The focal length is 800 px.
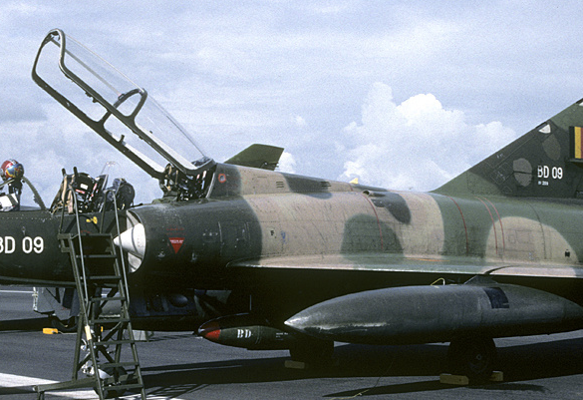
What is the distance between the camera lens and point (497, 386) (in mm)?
10778

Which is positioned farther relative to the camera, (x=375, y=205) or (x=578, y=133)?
(x=578, y=133)

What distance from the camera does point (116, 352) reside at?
9.43m

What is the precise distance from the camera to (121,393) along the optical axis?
9.27 m

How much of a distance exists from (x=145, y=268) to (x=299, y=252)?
91.1 inches

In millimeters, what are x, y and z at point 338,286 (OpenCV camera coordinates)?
(664, 1258, 11625)

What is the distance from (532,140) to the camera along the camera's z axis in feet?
50.8

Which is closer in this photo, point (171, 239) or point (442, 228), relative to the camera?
point (171, 239)

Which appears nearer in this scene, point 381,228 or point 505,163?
point 381,228

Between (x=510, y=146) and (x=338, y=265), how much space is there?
5713mm

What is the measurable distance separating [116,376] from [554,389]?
220 inches

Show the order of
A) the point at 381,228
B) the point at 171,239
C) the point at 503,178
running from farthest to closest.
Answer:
the point at 503,178 > the point at 381,228 > the point at 171,239

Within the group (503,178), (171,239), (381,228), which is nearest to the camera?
(171,239)

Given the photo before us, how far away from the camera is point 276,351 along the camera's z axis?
14.9 meters

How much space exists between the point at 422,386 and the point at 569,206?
6074mm

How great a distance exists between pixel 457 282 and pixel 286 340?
8.78 ft

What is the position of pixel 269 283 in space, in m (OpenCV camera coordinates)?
(-0.31, 1.18, 11.20)

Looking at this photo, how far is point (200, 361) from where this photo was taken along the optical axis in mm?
13172

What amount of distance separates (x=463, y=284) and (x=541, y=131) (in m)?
5.59

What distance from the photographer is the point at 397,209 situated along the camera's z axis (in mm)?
12609

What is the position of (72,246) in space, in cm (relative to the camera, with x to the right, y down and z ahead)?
(-269, 57, 956)

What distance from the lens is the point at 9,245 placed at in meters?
10.4

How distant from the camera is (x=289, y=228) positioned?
11232 mm
